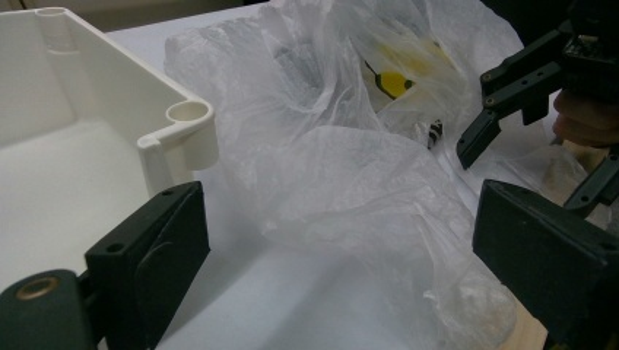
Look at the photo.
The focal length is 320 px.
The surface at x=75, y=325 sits 0.049 meters from the camera.
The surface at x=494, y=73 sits 0.246 meters from the camera.
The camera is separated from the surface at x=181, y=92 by 0.141 meters.
